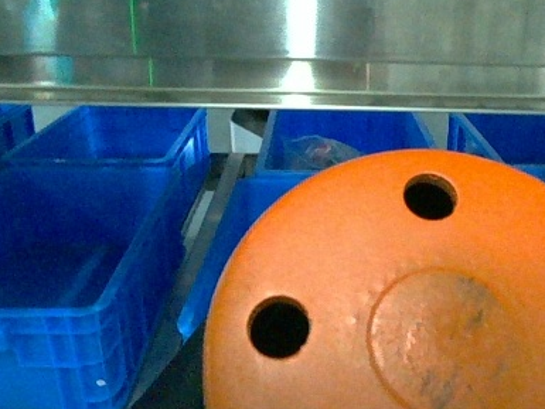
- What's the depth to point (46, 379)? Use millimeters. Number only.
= 703
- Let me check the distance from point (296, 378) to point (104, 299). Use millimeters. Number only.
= 631
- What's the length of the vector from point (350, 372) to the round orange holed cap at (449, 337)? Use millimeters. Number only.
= 14
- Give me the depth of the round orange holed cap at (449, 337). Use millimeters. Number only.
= 74
